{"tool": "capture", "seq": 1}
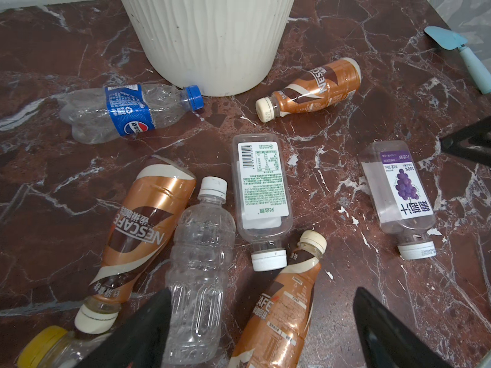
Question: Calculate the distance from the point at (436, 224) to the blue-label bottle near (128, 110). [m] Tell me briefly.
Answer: Around 0.463 m, point to point.

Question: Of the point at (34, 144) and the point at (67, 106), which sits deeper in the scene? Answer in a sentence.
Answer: The point at (34, 144) is the more distant one.

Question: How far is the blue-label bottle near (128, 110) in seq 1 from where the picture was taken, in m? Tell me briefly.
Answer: Roughly 0.254 m from the viewpoint.

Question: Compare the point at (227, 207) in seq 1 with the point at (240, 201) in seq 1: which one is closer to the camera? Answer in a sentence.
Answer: That would be the point at (240, 201) in seq 1.

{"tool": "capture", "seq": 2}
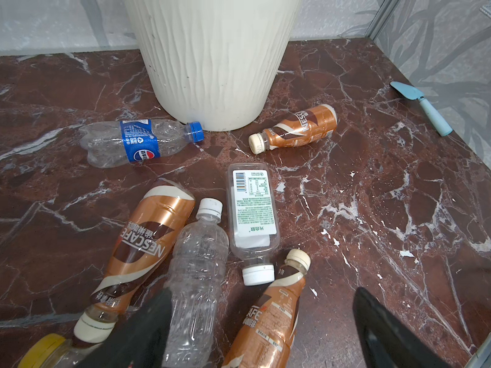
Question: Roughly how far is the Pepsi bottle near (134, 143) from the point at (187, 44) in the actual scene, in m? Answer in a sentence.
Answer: I get 0.138 m.

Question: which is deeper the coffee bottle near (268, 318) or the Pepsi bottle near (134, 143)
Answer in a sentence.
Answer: My answer is the Pepsi bottle.

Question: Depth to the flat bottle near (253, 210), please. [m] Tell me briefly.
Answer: About 0.285 m.

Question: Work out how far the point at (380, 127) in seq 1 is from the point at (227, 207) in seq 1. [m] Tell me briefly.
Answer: Around 0.303 m, point to point.

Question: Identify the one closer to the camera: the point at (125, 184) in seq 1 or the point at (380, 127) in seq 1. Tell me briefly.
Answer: Looks like the point at (125, 184) in seq 1.

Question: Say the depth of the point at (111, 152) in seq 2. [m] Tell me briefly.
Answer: Somewhere near 0.291 m.

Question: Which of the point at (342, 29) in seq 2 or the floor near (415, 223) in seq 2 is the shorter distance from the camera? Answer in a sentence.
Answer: That's the floor near (415, 223) in seq 2.

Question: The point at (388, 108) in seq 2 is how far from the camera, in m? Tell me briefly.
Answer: Around 0.510 m.

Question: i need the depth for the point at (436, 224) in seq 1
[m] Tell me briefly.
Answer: Close to 0.303 m.

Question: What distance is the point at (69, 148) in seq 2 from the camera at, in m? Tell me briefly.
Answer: Looks like 0.327 m.

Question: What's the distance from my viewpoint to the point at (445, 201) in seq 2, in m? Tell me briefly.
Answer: Roughly 0.403 m from the viewpoint.

